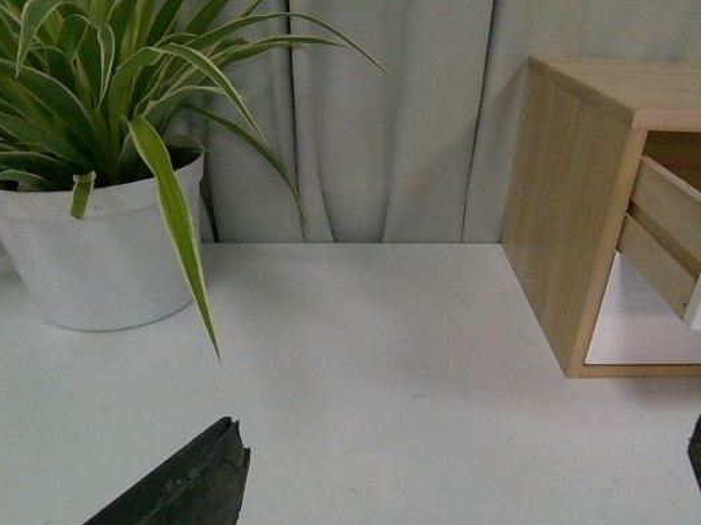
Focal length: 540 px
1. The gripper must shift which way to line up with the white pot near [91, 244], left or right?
Left
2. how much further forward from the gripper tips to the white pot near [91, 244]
~31.0 centimeters
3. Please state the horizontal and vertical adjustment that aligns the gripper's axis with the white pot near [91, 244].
25.2 centimeters left, 7.9 centimeters down
